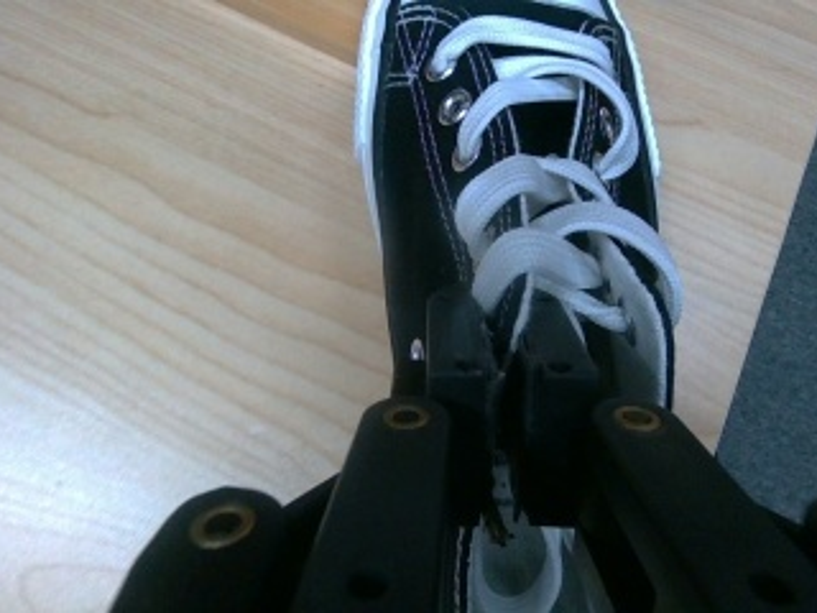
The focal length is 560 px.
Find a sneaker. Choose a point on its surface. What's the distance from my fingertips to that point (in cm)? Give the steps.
Where the fingertips would meet: pixel (477, 338), depth ≈ 11.2 cm
Sneaker: pixel (506, 154), depth ≈ 14.3 cm
Ahead = object depth − fingertip depth = 14.3 − 11.2 = 3.1 cm
Right of the fingertips ≈ 1.0 cm
Down from the fingertips ≈ -4.5 cm
Distance = √(ahead² + right² + down²) = √(3.1² + 1.0² + (-4.5)²) = 5.6 cm
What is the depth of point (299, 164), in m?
0.185
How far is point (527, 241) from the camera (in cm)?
11.1
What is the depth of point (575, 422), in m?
0.080
